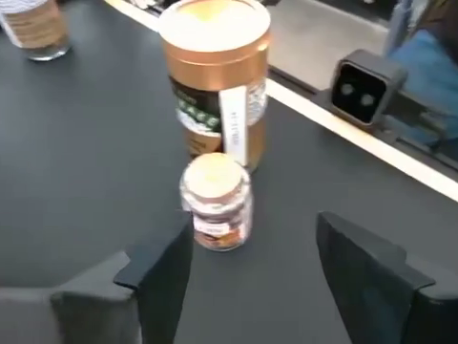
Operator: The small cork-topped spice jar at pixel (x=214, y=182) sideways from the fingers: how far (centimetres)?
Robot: 1.8 cm left
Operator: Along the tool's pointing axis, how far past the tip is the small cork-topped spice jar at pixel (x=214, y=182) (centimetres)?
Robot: 5.5 cm
